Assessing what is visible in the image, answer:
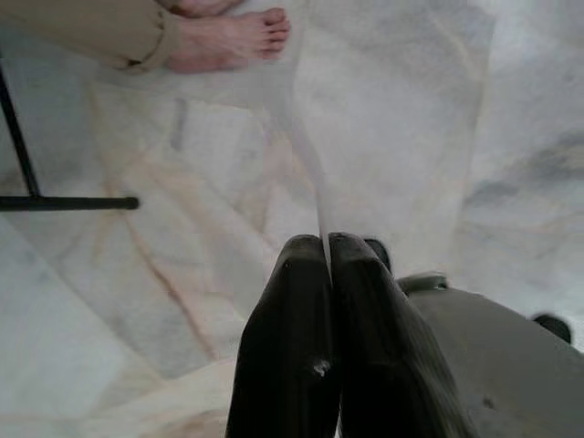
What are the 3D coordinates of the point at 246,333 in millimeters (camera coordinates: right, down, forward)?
(-9, 20, 66)

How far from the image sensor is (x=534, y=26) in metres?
0.642

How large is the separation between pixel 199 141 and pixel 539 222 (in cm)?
61.4

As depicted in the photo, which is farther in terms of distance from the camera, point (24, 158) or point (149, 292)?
point (149, 292)

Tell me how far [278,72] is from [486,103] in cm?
36.8

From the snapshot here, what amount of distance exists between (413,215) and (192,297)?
1.402ft

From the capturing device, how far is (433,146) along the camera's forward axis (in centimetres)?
63.9

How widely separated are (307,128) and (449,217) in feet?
0.949

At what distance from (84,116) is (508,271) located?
90.8cm

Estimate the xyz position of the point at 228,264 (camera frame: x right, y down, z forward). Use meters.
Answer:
(-0.125, 0.081, 0.688)

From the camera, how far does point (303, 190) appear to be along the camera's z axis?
0.668 metres

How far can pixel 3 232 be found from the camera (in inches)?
31.71

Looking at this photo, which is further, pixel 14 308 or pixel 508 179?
pixel 14 308

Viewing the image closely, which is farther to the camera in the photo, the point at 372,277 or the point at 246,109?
the point at 246,109

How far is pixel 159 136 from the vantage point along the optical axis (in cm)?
73.6

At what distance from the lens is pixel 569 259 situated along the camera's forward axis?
0.609 metres

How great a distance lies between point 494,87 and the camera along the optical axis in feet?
2.089

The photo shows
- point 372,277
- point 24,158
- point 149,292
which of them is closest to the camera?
point 372,277

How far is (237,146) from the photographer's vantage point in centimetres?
69.0

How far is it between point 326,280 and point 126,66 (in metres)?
0.607

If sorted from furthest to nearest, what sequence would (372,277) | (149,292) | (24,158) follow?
(149,292), (24,158), (372,277)

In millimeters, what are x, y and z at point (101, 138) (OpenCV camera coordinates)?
(-419, -177, 796)

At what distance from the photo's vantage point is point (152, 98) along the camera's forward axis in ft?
2.467
